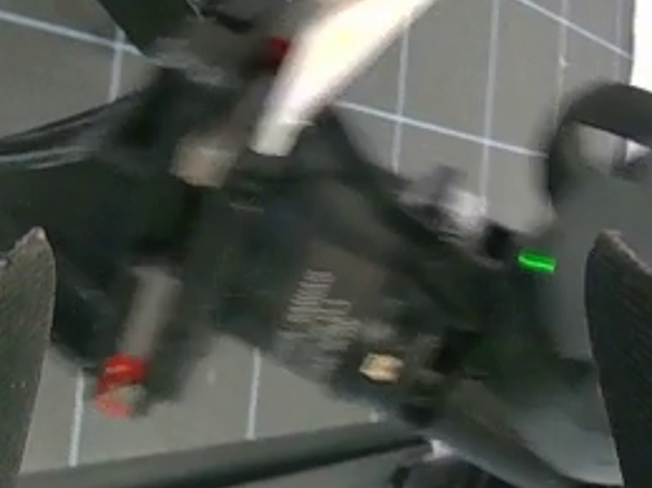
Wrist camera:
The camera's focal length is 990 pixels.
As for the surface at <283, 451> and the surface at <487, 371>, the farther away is the surface at <283, 451>.
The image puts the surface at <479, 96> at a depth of 65.8 centimeters.
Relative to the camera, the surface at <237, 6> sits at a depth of 23.6 centimeters.
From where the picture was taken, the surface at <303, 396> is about 54.0 centimeters away.
